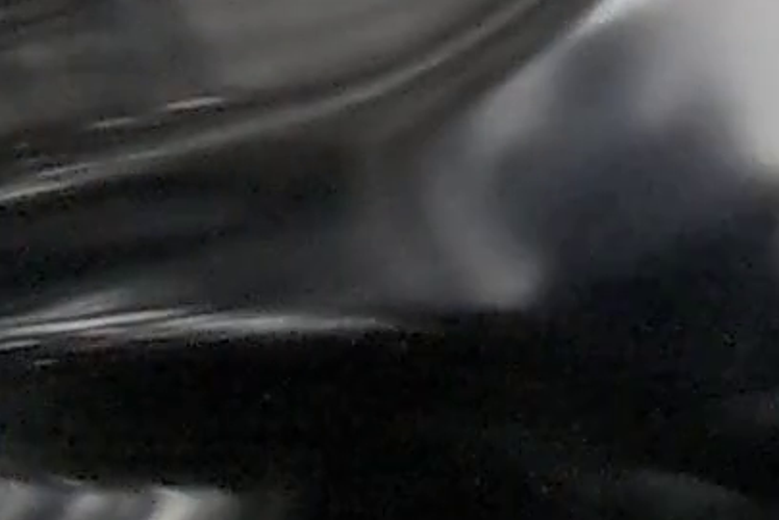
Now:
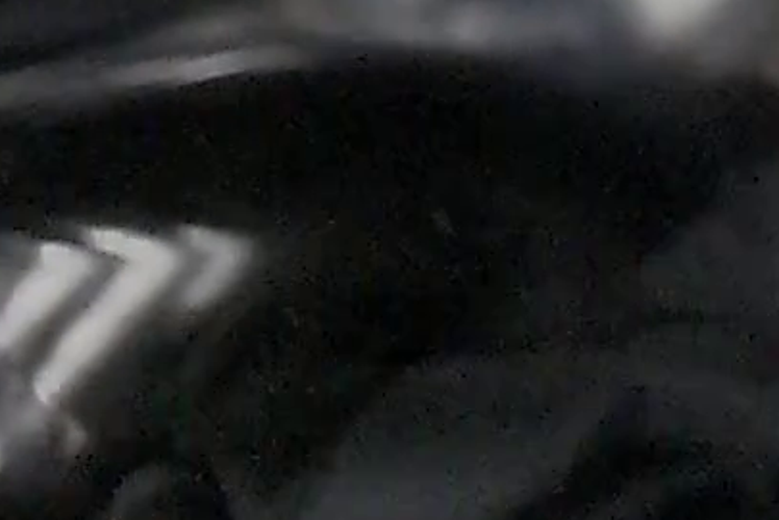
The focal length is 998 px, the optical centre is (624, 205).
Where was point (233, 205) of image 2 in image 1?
[312, 453]
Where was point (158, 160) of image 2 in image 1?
[232, 407]
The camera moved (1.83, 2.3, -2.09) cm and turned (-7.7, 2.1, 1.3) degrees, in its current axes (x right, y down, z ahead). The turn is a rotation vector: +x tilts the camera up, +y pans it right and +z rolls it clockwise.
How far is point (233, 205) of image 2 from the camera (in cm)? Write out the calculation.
Same point in image 1: (312, 453)
Lens distortion: too large to triangulate
Depth ≈ 18.7 cm
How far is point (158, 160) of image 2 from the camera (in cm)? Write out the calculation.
Same point in image 1: (232, 407)
Lens distortion: too large to triangulate
Depth ≈ 18.4 cm
